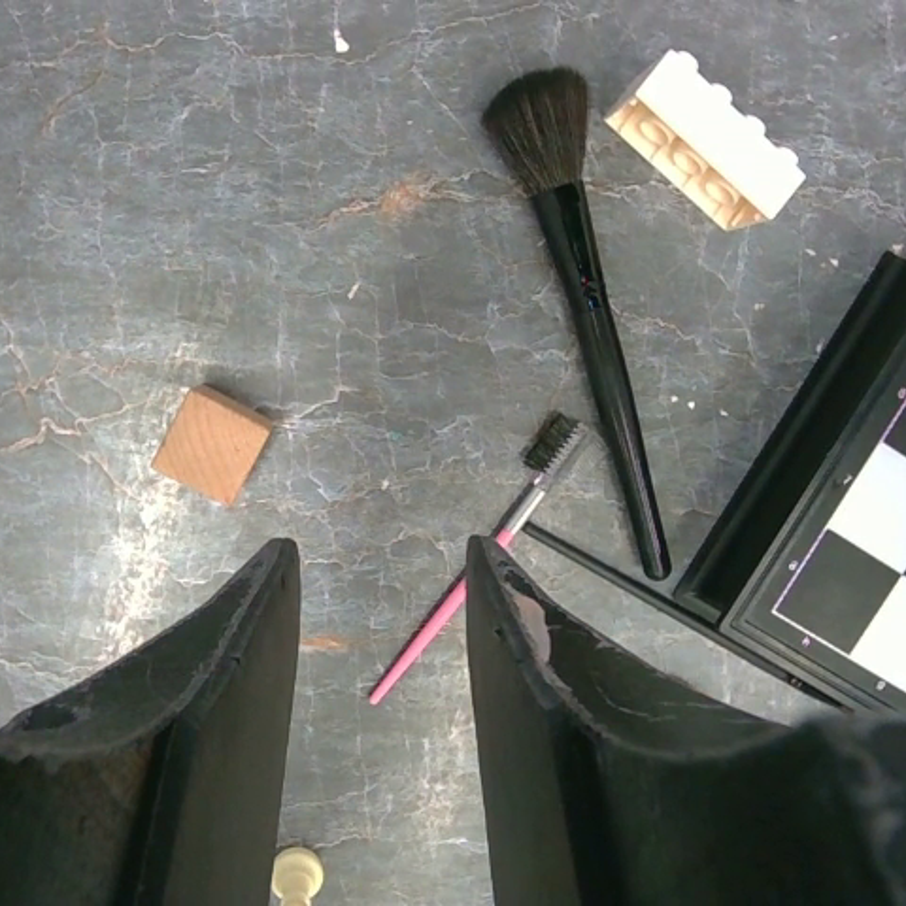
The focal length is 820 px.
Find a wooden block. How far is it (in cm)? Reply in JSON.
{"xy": [214, 444], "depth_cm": 27.0}
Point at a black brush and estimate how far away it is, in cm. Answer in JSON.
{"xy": [597, 359], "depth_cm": 29.9}
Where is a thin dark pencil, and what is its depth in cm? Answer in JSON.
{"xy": [606, 567], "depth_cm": 31.9}
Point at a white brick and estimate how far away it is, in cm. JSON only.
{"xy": [704, 138], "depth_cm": 26.9}
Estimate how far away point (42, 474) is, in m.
0.295
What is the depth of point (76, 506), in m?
0.297
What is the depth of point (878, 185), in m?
0.310
